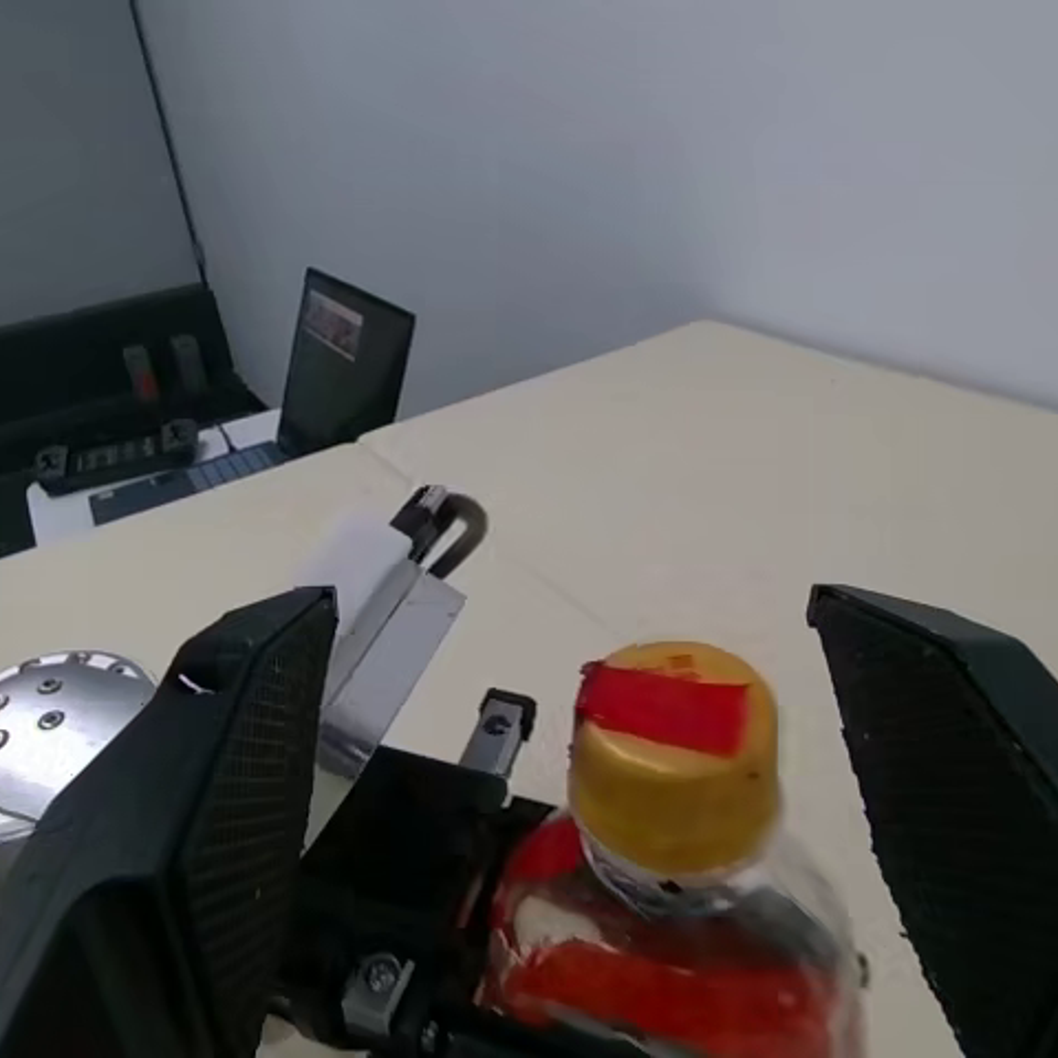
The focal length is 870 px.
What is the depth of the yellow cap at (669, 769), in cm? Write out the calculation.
Real size: about 2.7 cm
Edges: (569, 769), (776, 769)
Apparent size = 776 - 569 = 207 px
Distance from the camera = focal length * real size / apparent size = 870 * 2.7 / 207 = 11.3 cm
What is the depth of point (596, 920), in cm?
13.2
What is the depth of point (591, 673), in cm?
12.2
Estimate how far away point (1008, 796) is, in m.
0.067
